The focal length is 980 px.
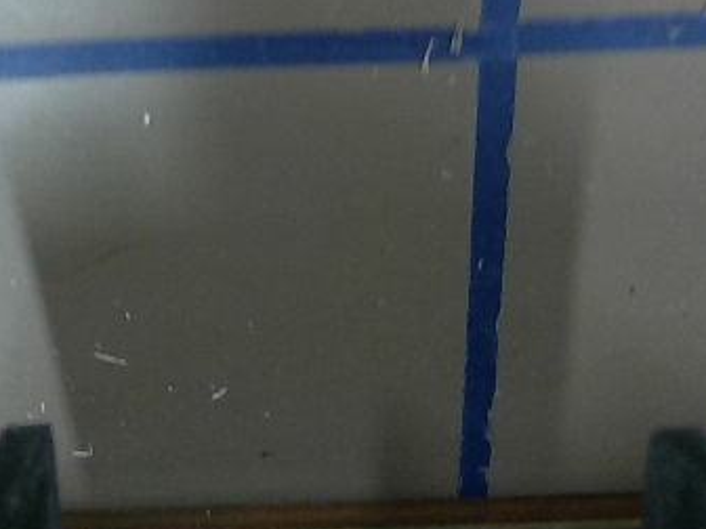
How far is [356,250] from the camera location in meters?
0.29

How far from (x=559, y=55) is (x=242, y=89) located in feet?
0.27

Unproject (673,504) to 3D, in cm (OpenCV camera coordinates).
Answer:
(4.3, 3.2, 13.9)

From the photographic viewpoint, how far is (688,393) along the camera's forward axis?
31.8cm

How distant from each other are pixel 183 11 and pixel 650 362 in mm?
176

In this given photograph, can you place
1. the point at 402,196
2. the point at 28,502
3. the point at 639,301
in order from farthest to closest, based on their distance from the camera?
the point at 639,301
the point at 402,196
the point at 28,502

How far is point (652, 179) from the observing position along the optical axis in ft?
0.91

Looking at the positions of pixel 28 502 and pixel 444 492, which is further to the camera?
pixel 444 492

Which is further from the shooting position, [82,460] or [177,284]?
[82,460]

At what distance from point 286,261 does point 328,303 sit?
1.9 cm

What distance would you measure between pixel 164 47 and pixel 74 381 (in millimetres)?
119

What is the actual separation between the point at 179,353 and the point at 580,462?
136 millimetres

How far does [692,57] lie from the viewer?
25.7 centimetres

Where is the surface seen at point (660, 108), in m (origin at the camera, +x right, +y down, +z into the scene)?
(0.081, -0.042, 0.264)

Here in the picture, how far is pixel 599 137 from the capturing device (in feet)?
0.88

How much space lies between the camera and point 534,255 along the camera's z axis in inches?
11.37

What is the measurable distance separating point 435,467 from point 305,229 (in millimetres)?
101

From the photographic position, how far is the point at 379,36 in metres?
0.25

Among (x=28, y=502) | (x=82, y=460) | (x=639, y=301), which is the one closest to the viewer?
(x=28, y=502)

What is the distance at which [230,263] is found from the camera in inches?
11.35

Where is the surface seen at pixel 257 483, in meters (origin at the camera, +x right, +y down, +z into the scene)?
(-0.033, 0.074, 0.337)

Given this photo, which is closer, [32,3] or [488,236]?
[32,3]

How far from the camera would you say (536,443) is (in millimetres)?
329
